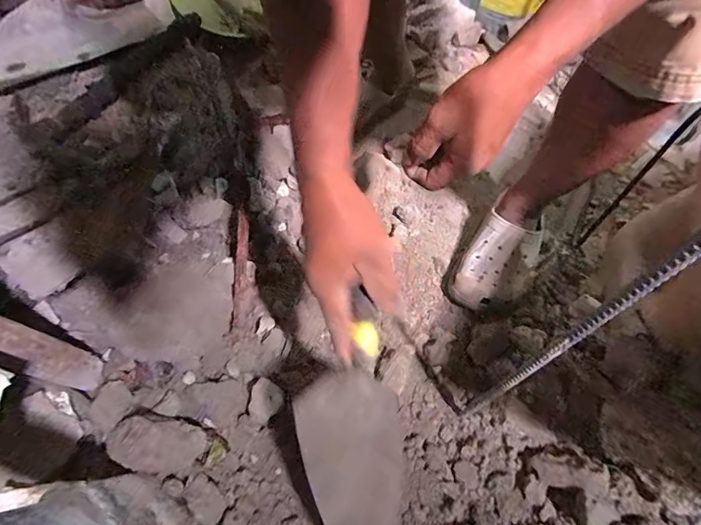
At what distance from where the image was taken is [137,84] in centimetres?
59.4

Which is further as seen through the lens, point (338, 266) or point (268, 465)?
point (268, 465)

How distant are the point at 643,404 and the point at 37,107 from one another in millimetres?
871

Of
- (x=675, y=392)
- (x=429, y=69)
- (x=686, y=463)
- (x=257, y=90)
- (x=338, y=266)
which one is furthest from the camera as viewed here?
(x=429, y=69)

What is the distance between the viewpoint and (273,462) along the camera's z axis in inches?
17.46

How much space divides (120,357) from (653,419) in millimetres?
625

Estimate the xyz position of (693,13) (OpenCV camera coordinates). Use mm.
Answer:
(262, -190, 303)

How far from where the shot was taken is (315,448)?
342 mm

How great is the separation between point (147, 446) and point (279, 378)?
0.162m

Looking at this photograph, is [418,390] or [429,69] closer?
[418,390]

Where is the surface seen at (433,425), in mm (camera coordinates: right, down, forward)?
(111, 219, 534)

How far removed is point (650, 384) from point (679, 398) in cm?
3.1

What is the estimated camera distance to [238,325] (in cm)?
52.1

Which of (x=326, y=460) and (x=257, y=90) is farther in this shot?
(x=257, y=90)

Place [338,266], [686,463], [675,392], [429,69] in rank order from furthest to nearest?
[429,69] > [675,392] > [686,463] > [338,266]

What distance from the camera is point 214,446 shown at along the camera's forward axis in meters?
0.431

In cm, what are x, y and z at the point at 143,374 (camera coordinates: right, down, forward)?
(-24.4, 13.2, 46.7)

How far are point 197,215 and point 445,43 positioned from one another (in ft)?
2.611

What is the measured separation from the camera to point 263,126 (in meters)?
0.779

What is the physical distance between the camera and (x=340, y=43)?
30.3cm

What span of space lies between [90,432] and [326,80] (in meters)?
0.455

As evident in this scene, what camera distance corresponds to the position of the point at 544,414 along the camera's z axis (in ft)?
1.709

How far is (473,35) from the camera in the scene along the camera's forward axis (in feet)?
3.368
